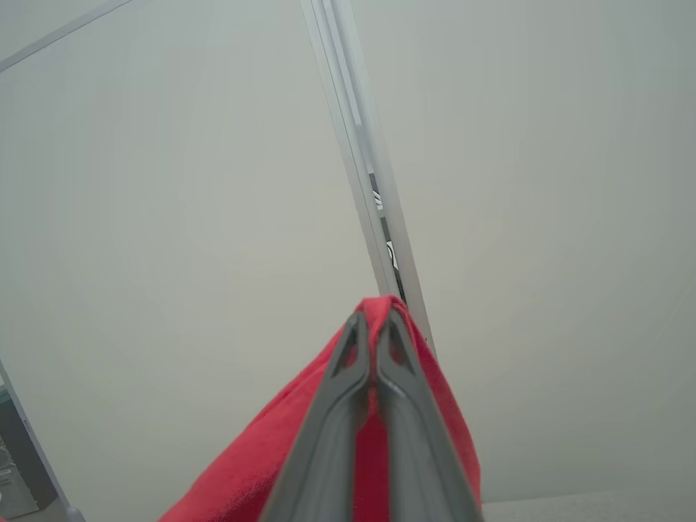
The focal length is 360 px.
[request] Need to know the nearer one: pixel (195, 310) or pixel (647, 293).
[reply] pixel (647, 293)
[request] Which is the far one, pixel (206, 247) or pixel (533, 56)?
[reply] pixel (206, 247)
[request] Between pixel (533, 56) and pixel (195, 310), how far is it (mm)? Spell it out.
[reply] seven hundred fifty-five millimetres
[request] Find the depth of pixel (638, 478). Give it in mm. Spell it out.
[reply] five hundred eighty-eight millimetres
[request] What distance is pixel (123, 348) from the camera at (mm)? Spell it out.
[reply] eight hundred three millimetres
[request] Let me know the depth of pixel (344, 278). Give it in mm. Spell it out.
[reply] six hundred seventy-two millimetres
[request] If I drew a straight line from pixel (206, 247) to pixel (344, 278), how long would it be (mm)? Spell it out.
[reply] two hundred eighty-two millimetres
